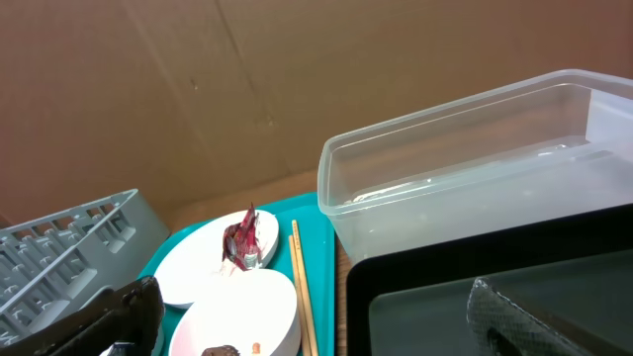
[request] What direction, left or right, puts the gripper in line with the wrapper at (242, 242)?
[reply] With respect to the fingers, the wrapper at (242, 242) is located on the left.
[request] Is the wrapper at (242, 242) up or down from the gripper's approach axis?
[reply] For pointing at the wrapper at (242, 242), the required vertical shift in gripper coordinates is down.
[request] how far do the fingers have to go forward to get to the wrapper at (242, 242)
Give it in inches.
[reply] In the gripper's forward direction, the gap from the tips to the wrapper at (242, 242) measures 10.9 in.
